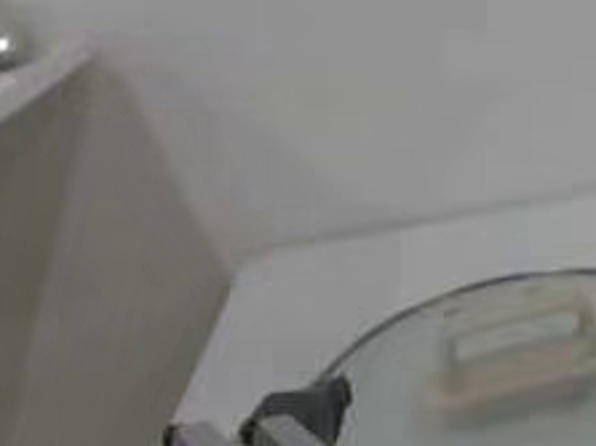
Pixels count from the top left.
Q: How far off is the point at (370, 206) from whoever took this picture, in centimetres? No need to be exact.
A: 74 cm.
Q: Which one is more in the foreground, the point at (394, 14) or the cover located at (535, 351)?
A: The cover located at (535, 351).
Q: Distance of the point at (22, 70) from the lens, in centimetres? No need to be exact.
A: 65 cm.
Q: What is the distance between the camera and the point at (94, 377), in centimetres? No need to be exact.
A: 86 cm.
Q: How far is the point at (394, 14) located from the cover located at (535, 351), in centimetres? No need to be exact.
A: 31 cm.
Q: what is distance of the point at (546, 180) to the camera
Report lengths in centimetres. No need to be exact.
A: 70 cm.
